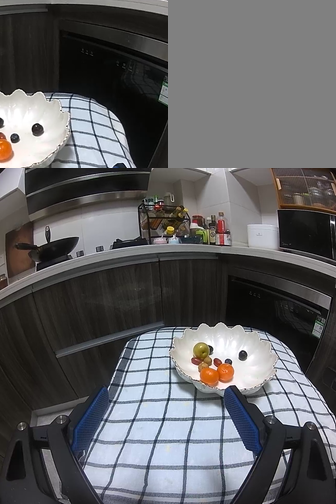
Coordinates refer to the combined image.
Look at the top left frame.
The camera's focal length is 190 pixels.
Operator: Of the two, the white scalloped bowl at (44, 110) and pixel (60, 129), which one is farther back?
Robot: The white scalloped bowl at (44, 110)
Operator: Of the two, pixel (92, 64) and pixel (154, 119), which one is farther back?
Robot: Pixel (92, 64)
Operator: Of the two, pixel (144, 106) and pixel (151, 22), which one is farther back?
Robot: Pixel (144, 106)
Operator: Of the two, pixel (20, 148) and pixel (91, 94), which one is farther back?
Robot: Pixel (91, 94)
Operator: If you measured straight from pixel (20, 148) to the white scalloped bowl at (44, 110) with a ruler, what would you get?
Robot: About 119 mm
